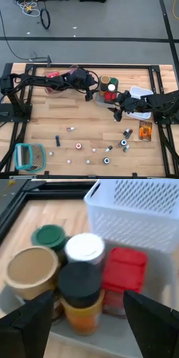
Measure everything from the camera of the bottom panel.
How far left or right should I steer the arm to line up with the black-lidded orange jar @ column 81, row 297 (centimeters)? left 0.4
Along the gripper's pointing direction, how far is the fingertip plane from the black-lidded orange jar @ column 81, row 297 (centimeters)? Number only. 3.3
